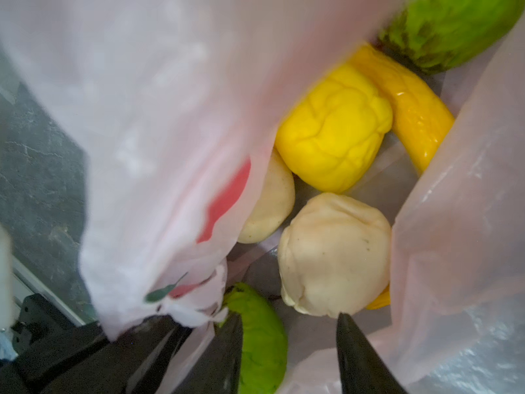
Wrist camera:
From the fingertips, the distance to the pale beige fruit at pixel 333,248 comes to 4.0 cm.
